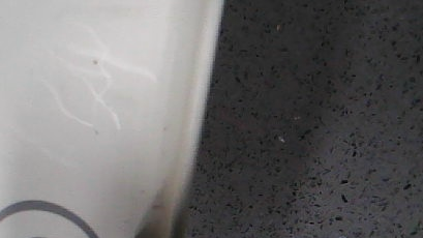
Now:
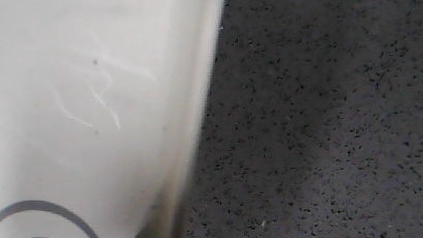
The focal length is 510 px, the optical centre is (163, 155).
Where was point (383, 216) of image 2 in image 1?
[394, 14]
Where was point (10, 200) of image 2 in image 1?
moved
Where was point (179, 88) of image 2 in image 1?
moved
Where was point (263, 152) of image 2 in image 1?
out of view
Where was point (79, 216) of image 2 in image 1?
moved
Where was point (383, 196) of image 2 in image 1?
out of view
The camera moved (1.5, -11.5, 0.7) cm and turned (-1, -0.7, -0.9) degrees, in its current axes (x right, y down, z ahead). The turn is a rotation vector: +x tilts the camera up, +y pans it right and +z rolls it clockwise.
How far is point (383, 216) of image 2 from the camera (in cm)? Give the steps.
Match in image 1: (394, 14)
Lens distortion: small
Corrected for the turn = (394, 14) rotated by (1, 0.7, 0.9) degrees = (405, 7)
Shift in y = 7 - 216 = -209 px
Pixels from centre = 7 - 155 = -148 px
Depth = (focal length * move down - pixels from centre * move ahead) / shift = (510 * (-11.5) - (-148) * 0.7) / (-209) = (-5865 - (-103.6)) / (-209) = -5761.4 / (-209) = 27.6 cm
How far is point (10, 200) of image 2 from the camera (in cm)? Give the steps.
Match in image 1: it moved, so can't triangulate
Depth: about 13.8 cm
